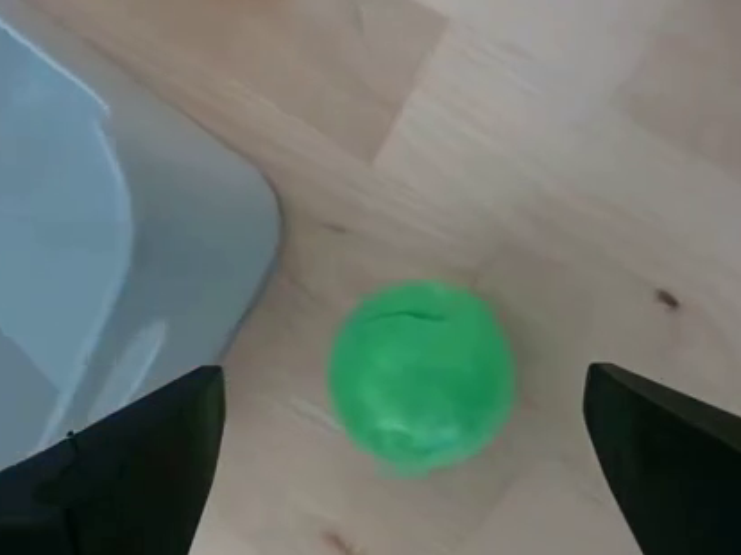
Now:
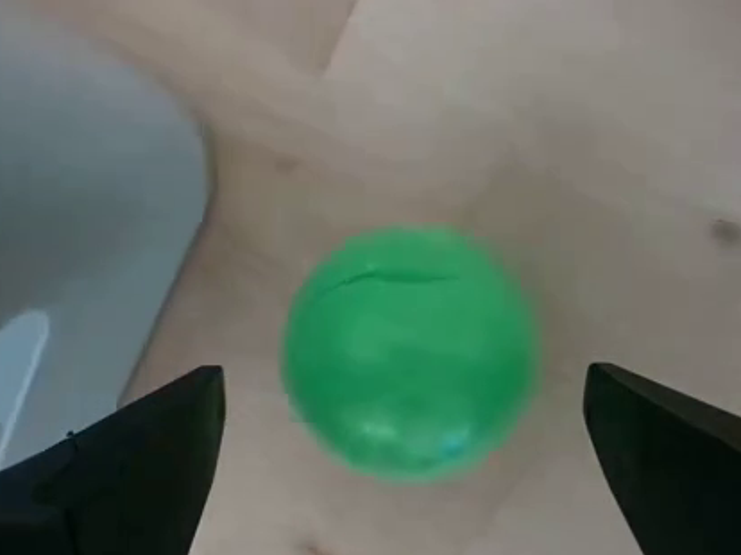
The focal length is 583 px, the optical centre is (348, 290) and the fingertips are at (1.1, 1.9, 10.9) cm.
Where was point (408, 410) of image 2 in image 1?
[415, 412]
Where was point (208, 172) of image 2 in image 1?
[279, 233]
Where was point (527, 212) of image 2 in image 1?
[519, 275]
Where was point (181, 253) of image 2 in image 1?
[253, 291]
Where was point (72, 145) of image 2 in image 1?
[198, 210]
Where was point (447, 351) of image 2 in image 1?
[443, 365]
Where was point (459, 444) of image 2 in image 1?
[450, 439]
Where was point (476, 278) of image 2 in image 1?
[470, 318]
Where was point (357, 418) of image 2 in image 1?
[377, 416]
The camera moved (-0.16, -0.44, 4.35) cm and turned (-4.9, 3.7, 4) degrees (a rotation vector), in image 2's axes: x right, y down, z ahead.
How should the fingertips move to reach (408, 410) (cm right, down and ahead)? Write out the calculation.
Match in image 1: (415, 412)
Lens distortion: small
Corrected for the turn = (415, 412) rotated by (4.9, -3.7, -4) degrees = (383, 357)
Parallax in y = 357 - 410 = -53 px
Pixels from centre = 357 - 290 = 67 px
Depth = (focal length * move down - pixels from centre * move ahead) / parallax = (583 * (-0.44) - 67 * 4.35) / (-53) = (-256.52 - 291.45) / (-53) = -547.97 / (-53) = 10.3 cm
Right of the camera = (x - centre x) * depth / focal length = (408 - 348) * 10.3 / 583 = 1.1 cm
Down from the camera = (y - centre y) * depth / focal length = (410 - 290) * 10.3 / 583 = 2.1 cm
Offset = (right, down, depth) - fingertips = (1.1, 2.1, 10.3) - (1.1, 1.9, 10.9) = (0.0, 0.2, -0.6) cm
Between the fingers? yes
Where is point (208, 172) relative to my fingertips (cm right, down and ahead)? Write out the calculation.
Match in image 1: (279, 233)
Lens distortion: small
Corrected for the turn = (279, 233) rotated by (4.9, -3.7, -4) degrees = (234, 188)
Parallax in x = 234 - 208 = 26 px
Pixels from centre = 234 - 348 = -114 px
Depth = (focal length * move right - pixels from centre * move ahead) / parallax = (583 * (-0.16) - (-114) * 4.35) / 26 = (-93.28 - (-495.9)) / 26 = 402.62 / 26 = 15.5 cm
Right of the camera = (x - centre x) * depth / focal length = (208 - 348) * 15.5 / 583 = -3.7 cm
Down from the camera = (y - centre y) * depth / focal length = (172 - 290) * 15.5 / 583 = -3.1 cm
Offset = (right, down, depth) - fingertips = (-3.7, -3.1, 15.5) - (1.1, 1.9, 10.9) = (-4.8, -5.0, 4.6) cm
Between the fingers? no
